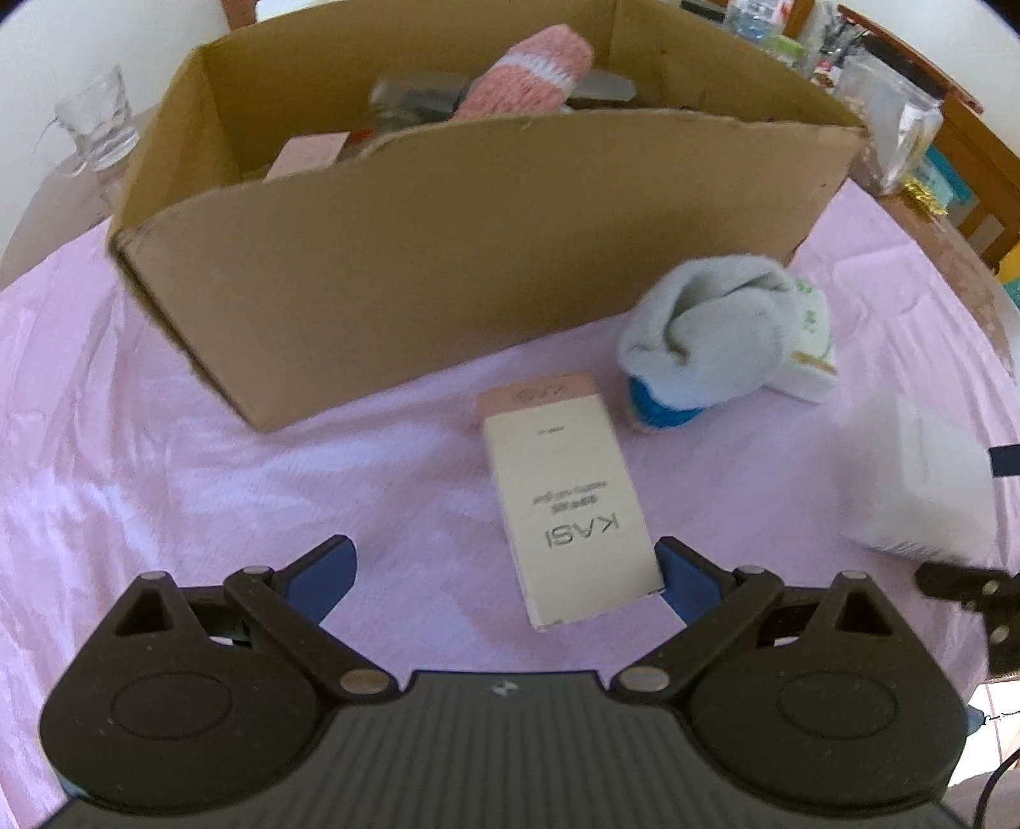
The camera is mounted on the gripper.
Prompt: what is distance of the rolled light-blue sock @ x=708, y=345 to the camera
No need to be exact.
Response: About 13 cm from the camera.

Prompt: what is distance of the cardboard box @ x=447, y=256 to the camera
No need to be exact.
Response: About 13 cm from the camera.

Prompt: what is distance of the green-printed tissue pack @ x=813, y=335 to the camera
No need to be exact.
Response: About 19 cm from the camera.

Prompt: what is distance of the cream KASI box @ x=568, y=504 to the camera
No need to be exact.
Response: About 14 cm from the camera.

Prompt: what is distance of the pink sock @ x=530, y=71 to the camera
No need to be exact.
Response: About 17 cm from the camera.

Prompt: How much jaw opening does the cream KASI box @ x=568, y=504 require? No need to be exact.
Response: Probably around 4 cm.

